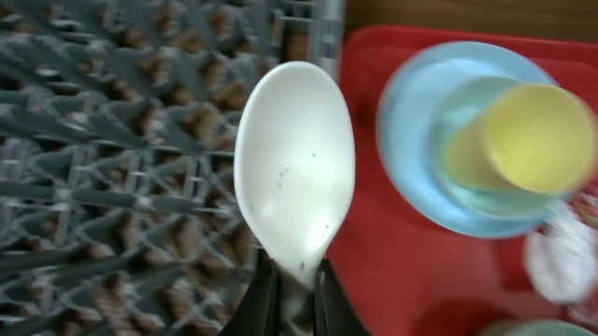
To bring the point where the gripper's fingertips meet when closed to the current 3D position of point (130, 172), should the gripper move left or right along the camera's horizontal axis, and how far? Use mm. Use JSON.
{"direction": "left", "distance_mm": 151}

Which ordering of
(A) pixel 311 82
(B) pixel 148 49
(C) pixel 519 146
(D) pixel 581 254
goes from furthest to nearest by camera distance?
(B) pixel 148 49 → (D) pixel 581 254 → (C) pixel 519 146 → (A) pixel 311 82

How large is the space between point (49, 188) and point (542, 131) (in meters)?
0.390

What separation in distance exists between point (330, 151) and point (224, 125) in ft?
0.704

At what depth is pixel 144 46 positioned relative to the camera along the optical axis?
0.305 meters

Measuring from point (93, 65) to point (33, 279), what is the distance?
19.9 centimetres

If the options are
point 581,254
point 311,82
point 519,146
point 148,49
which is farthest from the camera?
point 148,49

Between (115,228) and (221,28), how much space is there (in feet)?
0.718

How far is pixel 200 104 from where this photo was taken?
290mm

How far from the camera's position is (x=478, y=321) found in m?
0.267

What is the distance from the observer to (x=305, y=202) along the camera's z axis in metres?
0.085

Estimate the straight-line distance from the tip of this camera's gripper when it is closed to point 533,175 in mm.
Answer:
191

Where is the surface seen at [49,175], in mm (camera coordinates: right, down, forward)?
(-221, 6, 264)

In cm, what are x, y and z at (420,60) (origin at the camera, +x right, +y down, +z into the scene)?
(11.7, -10.6, 29.5)

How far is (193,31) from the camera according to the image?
0.308 meters

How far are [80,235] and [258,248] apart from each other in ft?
0.482

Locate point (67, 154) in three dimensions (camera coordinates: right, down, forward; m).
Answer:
(-0.210, -0.013, 0.270)

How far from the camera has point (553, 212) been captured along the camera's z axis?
25.4cm

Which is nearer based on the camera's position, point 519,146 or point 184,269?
point 519,146

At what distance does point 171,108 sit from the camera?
0.870ft

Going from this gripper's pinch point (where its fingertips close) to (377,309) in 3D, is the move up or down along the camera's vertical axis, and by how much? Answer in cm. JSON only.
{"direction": "down", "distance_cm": 9.1}

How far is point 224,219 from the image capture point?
0.268m

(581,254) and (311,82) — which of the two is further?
(581,254)

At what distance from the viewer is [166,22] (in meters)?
0.310

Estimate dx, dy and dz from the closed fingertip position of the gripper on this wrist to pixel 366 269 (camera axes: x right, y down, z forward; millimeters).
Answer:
(61, 57, 178)

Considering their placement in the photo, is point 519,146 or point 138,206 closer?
point 519,146

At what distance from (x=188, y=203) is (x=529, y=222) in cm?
29.2
